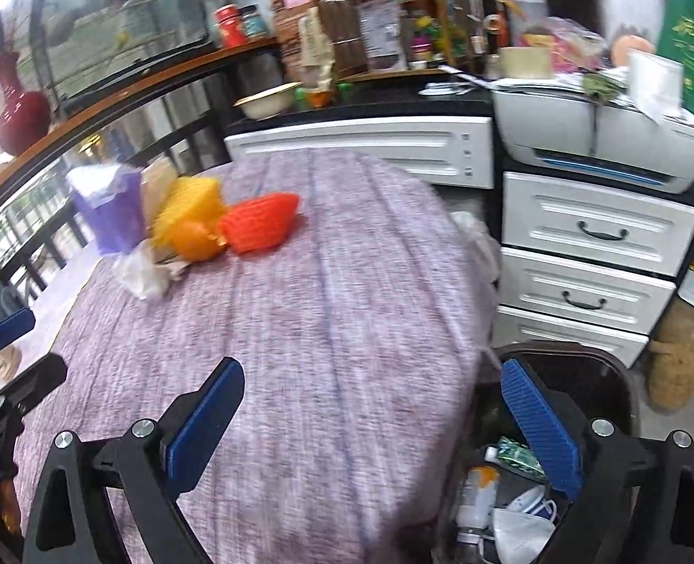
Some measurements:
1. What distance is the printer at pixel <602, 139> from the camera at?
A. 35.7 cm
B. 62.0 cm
A. 35.7 cm
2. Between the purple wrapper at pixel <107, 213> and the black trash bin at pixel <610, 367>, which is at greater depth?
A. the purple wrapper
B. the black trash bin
B. the black trash bin
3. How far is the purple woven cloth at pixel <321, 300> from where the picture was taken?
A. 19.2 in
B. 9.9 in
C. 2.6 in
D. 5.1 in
B. 9.9 in
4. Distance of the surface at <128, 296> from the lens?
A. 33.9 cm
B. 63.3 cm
A. 33.9 cm
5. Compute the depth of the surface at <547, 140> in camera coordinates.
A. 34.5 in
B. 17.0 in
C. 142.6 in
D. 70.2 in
B. 17.0 in
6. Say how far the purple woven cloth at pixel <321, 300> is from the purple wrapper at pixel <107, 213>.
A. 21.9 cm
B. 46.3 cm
A. 21.9 cm
